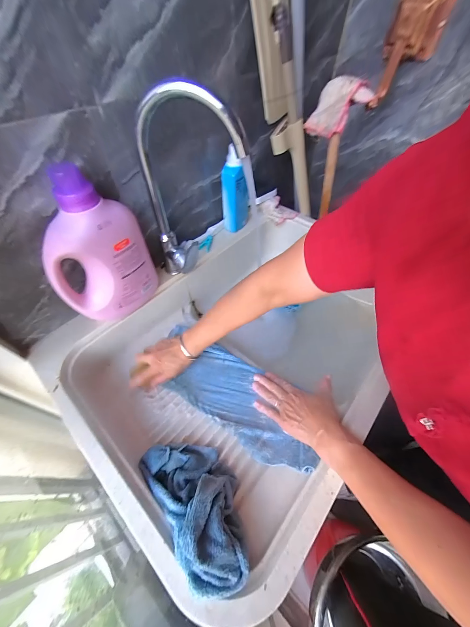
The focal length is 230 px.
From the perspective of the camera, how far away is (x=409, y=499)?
255 millimetres

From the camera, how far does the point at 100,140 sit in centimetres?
38.6

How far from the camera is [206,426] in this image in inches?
16.97

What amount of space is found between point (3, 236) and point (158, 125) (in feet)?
1.06

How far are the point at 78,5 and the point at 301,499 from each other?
0.74 m

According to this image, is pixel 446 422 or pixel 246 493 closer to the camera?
pixel 446 422

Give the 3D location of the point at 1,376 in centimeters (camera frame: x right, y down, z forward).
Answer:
(-44.0, 11.9, 43.3)

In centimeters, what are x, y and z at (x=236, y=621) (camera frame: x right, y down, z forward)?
(0.2, 34.9, 26.0)

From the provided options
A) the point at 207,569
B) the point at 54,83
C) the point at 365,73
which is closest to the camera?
the point at 207,569

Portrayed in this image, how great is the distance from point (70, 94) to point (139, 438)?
22.00 inches

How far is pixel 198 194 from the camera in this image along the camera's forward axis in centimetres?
59.2

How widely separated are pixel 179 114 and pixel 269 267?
0.34 m

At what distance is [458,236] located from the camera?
0.538 feet

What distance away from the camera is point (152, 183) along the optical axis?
1.390ft

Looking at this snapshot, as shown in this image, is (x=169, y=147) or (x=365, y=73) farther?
(x=365, y=73)

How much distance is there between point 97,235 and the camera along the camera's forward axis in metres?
0.37

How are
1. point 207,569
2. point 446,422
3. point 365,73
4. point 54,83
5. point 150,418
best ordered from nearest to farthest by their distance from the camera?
point 446,422 < point 207,569 < point 54,83 < point 150,418 < point 365,73

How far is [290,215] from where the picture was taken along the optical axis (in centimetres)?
73.7

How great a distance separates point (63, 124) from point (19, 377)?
45.6 cm

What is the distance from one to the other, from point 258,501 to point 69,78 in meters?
0.67

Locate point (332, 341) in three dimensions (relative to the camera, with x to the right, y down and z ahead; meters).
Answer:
(0.250, 0.071, 0.588)

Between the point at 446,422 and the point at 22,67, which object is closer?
the point at 446,422

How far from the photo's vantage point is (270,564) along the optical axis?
0.29m
